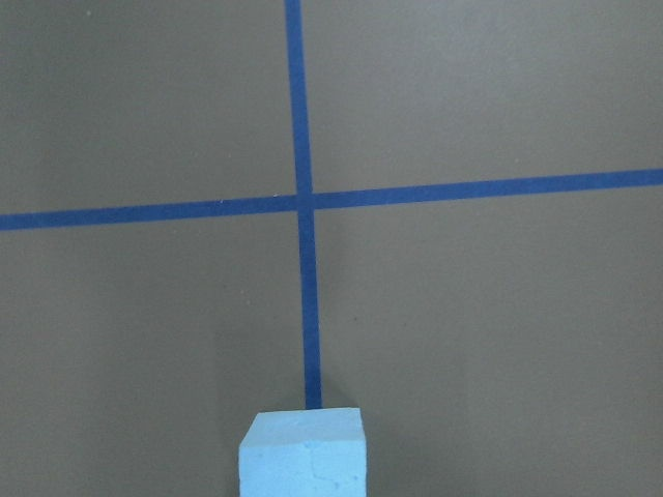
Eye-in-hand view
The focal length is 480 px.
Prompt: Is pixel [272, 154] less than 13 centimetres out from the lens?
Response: no

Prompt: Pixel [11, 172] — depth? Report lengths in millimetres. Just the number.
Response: 300

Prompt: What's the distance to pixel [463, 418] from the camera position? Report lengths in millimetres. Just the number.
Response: 285

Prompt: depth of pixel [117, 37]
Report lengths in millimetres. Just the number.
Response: 302

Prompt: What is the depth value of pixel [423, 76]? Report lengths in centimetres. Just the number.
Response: 30

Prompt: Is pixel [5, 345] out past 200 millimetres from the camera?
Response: yes

